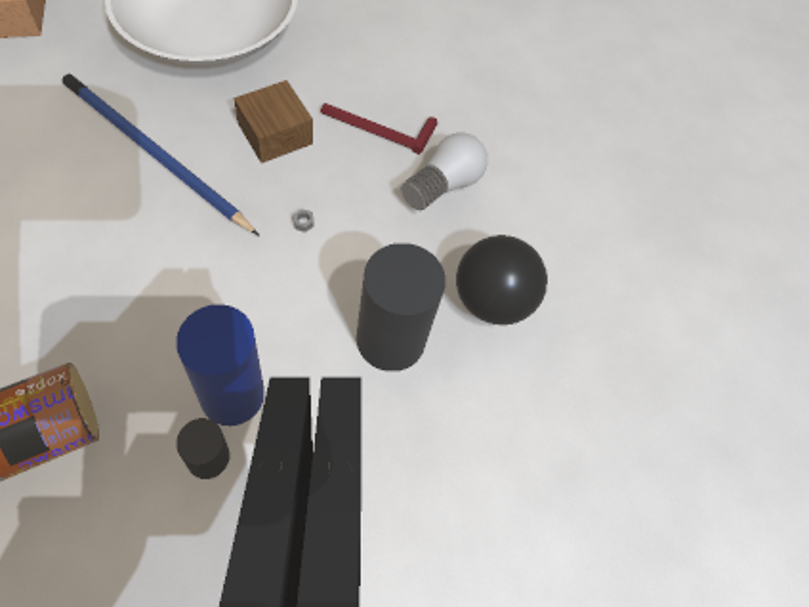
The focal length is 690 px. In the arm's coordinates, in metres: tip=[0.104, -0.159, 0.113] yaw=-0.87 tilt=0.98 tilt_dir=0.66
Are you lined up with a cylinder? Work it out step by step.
Cylinder: pixel (222, 363)
Spot straight below the gripper: (316, 543)
Error right in the picture: about -0.034 m
Error up in the picture: about 0.050 m
Picture right, in the arm's axes = (cos(yaw), sin(yaw)) = (cos(-0.87), sin(-0.87)) = (0.645, -0.764)
Picture up, in the arm's axes = (-sin(yaw), cos(yaw)) = (0.764, 0.645)
Move = error right * picture right + error up * picture up = -0.034 * (0.645, -0.764) + 0.050 * (0.764, 0.645) = (0.016, 0.058) m
Target = tip + move = (0.104, -0.159) + (0.016, 0.058) = (0.120, -0.101) m
Distance to move = sqrt(0.016^2 + 0.058^2) = 0.060 m
Lined up (within 0.02 m)? 0.060 >= 0.02, so no
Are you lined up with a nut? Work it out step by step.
Nut: pixel (304, 226)
Spot straight below the gripper: (316, 543)
Error right in the picture: about -0.011 m
Error up in the picture: about 0.142 m
Picture right, in the arm's axes = (cos(yaw), sin(yaw)) = (cos(-0.87), sin(-0.87)) = (0.645, -0.764)
Picture up, in the arm's axes = (-sin(yaw), cos(yaw)) = (0.764, 0.645)
Move = error right * picture right + error up * picture up = -0.011 * (0.645, -0.764) + 0.142 * (0.764, 0.645) = (0.101, 0.100) m
Target = tip + move = (0.104, -0.159) + (0.101, 0.100) = (0.205, -0.059) m
Distance to move = sqrt(0.101^2 + 0.100^2) = 0.142 m
Lined up (within 0.02 m)? 0.142 >= 0.02, so no
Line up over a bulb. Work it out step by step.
Bulb: pixel (447, 170)
Spot straight below the gripper: (316, 543)
Error right in the picture: about 0.058 m
Error up in the picture: about 0.166 m
Picture right, in the arm's axes = (cos(yaw), sin(yaw)) = (cos(-0.87), sin(-0.87)) = (0.645, -0.764)
Picture up, in the arm's axes = (-sin(yaw), cos(yaw)) = (0.764, 0.645)
Move = error right * picture right + error up * picture up = 0.058 * (0.645, -0.764) + 0.166 * (0.764, 0.645) = (0.164, 0.063) m
Target = tip + move = (0.104, -0.159) + (0.164, 0.063) = (0.268, -0.096) m
Distance to move = sqrt(0.164^2 + 0.063^2) = 0.176 m
Already lined up (within 0.02 m)? 0.176 >= 0.02, so no
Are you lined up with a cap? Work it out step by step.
Cap: pixel (203, 447)
Spot straight below the gripper: (316, 543)
Error right in the picture: about -0.043 m
Error up in the picture: about 0.030 m
Picture right, in the arm's axes = (cos(yaw), sin(yaw)) = (cos(-0.87), sin(-0.87)) = (0.645, -0.764)
Picture up, in the arm's axes = (-sin(yaw), cos(yaw)) = (0.764, 0.645)
Move = error right * picture right + error up * picture up = -0.043 * (0.645, -0.764) + 0.030 * (0.764, 0.645) = (-0.005, 0.052) m
Target = tip + move = (0.104, -0.159) + (-0.005, 0.052) = (0.099, -0.107) m
Distance to move = sqrt((-0.005)^2 + 0.052^2) = 0.052 m
Lined up (within 0.02 m)? 0.052 >= 0.02, so no
